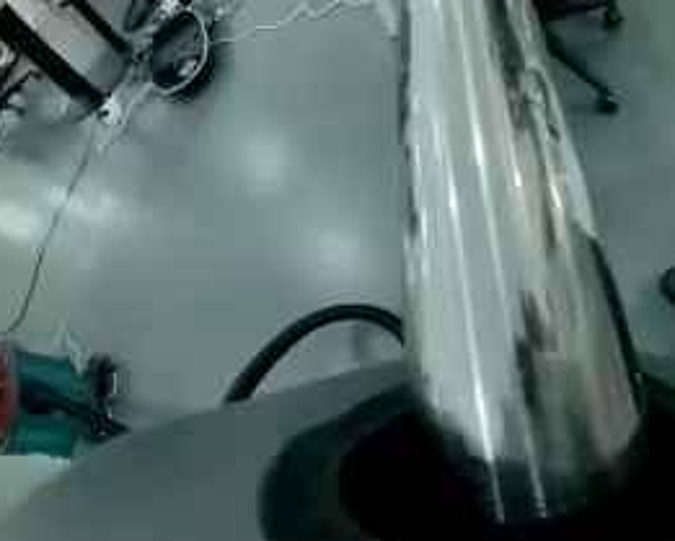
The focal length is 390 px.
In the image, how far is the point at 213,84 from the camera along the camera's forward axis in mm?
1684

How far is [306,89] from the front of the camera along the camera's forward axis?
1.394 metres

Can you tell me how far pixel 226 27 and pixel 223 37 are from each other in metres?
0.085

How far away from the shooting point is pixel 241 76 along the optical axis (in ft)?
5.275

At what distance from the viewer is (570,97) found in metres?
0.889

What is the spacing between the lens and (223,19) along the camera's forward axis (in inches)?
73.73

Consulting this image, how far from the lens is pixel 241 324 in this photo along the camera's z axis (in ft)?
4.037

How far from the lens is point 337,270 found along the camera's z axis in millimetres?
1118

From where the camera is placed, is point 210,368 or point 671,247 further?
point 210,368

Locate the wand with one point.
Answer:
(487, 151)

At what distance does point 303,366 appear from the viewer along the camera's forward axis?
43.15 inches

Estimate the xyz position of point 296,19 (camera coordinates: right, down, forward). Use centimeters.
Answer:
(-26.1, -105.2, 158.8)

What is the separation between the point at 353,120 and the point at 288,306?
597 mm

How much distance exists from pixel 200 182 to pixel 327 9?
871 mm

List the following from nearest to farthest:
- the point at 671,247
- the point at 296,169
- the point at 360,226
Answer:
the point at 671,247
the point at 360,226
the point at 296,169

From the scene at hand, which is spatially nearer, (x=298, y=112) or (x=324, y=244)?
(x=324, y=244)

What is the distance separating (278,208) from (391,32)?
0.722m

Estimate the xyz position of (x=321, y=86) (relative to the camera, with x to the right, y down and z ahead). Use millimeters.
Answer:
(-91, -636, 1365)
